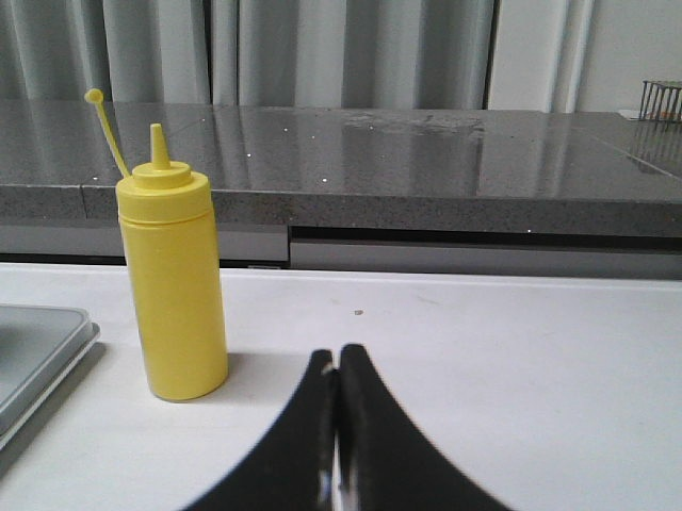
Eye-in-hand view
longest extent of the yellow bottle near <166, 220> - 20 cm.
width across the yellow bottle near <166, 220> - 6 cm.
